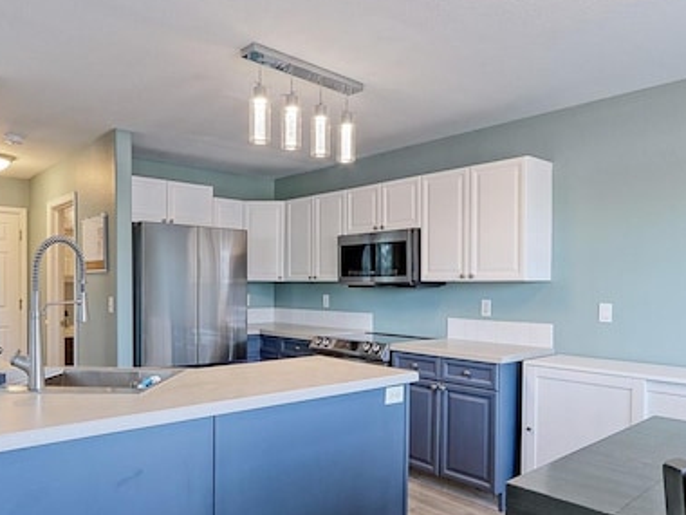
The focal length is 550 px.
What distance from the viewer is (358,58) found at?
9.08 feet

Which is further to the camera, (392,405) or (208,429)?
(392,405)

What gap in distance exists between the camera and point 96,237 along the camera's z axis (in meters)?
4.20

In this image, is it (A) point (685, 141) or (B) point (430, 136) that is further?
(B) point (430, 136)

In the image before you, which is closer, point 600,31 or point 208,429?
point 208,429

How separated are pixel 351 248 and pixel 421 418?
1490 mm

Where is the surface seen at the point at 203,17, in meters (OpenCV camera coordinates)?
(-0.58, -0.97, 2.32)

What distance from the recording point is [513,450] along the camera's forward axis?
10.7ft

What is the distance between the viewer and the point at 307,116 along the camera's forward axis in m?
3.65

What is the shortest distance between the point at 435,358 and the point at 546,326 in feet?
2.53

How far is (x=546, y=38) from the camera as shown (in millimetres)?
2594

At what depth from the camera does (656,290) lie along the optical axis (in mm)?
3173

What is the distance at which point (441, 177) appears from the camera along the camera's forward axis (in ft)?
12.7

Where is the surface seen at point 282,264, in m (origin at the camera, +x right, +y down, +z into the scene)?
(-0.58, 0.08, 5.22)

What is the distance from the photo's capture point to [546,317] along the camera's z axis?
3.64 metres

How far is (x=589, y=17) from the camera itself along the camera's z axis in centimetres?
239

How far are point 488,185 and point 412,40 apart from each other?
51.3 inches

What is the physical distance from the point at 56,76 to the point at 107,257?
4.84 ft

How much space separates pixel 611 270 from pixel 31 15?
10.6ft

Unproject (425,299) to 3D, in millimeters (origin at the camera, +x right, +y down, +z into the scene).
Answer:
(634, 333, 4316)

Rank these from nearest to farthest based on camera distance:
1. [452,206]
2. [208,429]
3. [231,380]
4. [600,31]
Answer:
[208,429], [231,380], [600,31], [452,206]

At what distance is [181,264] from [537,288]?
259 centimetres

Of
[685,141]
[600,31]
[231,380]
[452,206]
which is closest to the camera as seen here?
[231,380]
